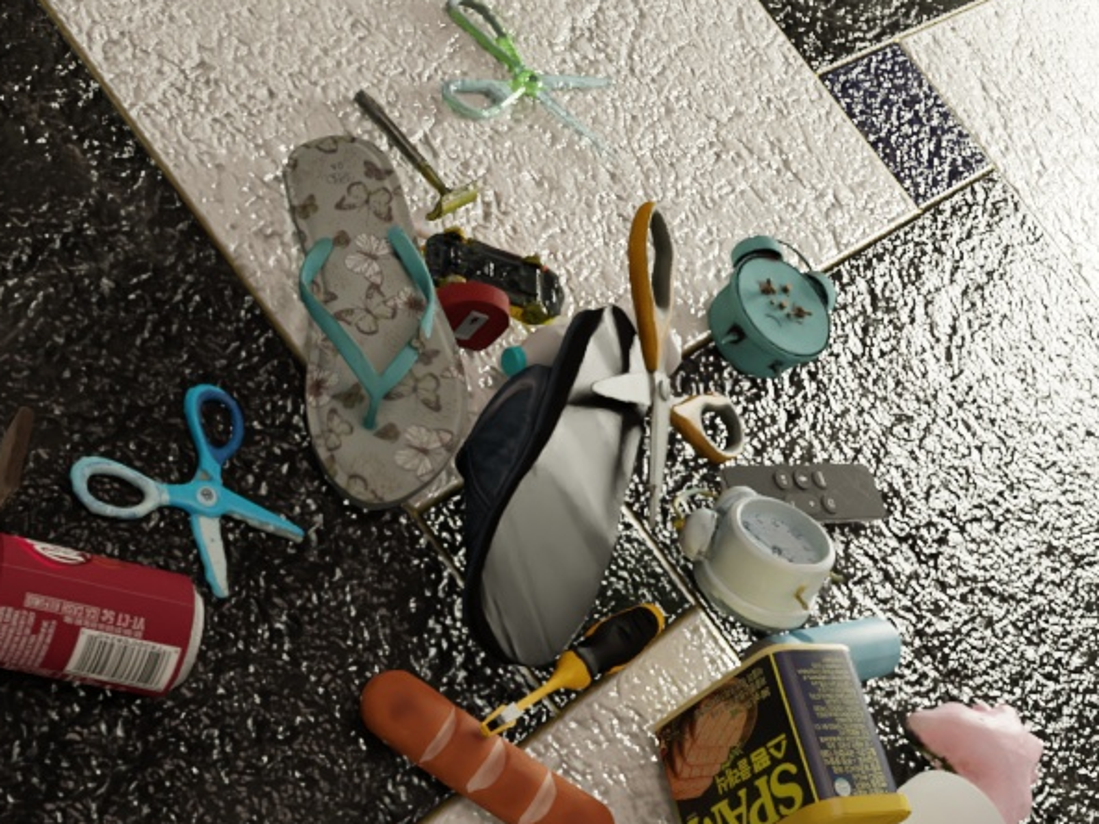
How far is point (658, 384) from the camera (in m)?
1.103
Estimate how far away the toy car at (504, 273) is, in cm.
112.7
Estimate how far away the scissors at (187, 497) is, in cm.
94.6
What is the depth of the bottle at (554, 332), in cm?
113.2
